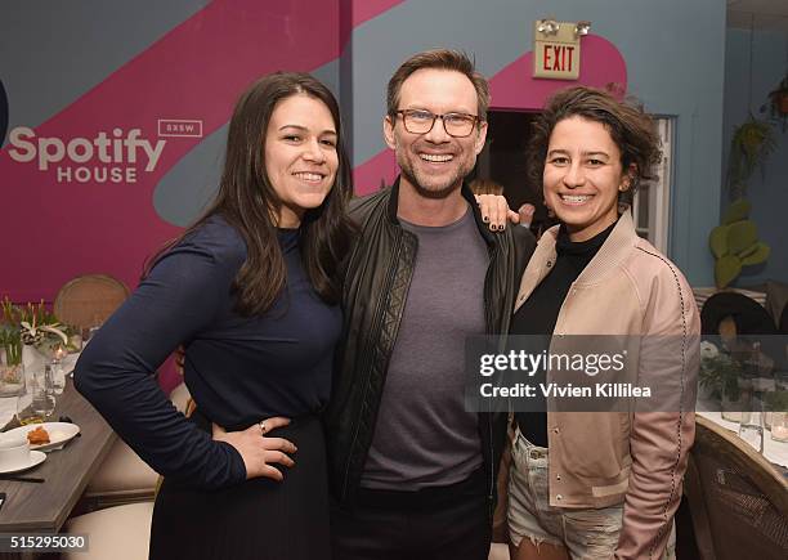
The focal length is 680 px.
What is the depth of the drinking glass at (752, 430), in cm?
237.5
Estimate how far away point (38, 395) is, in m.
2.555
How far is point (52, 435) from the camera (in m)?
2.295
